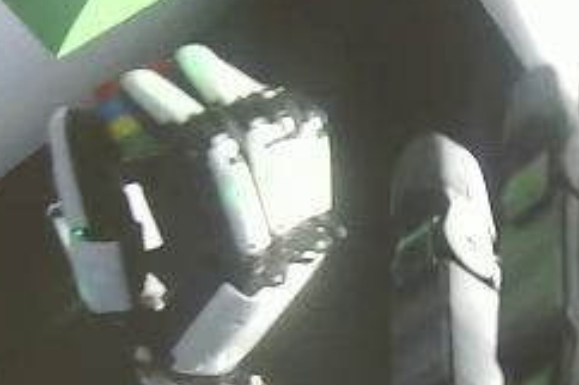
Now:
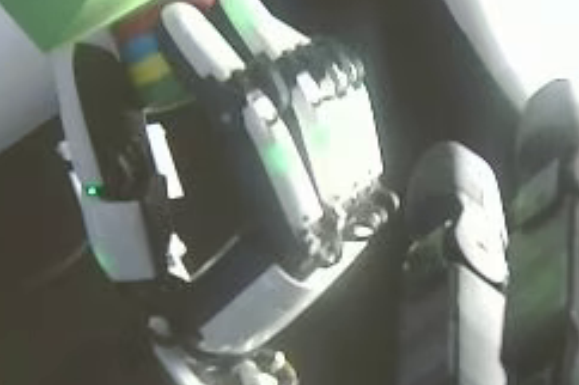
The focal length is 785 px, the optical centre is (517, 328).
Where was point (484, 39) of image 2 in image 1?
[513, 28]
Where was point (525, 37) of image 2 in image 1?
[550, 26]
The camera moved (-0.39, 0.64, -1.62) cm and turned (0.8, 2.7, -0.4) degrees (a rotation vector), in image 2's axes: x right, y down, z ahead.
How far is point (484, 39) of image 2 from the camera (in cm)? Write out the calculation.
In image 1: (513, 28)
Lens distortion: small
Without the rotation = (513, 28) rotated by (-0.8, -2.7, 0.4) degrees = (478, 40)
Parallax in x = 478 - 484 = -6 px, too small to triangulate
Depth ≈ 67.4 cm
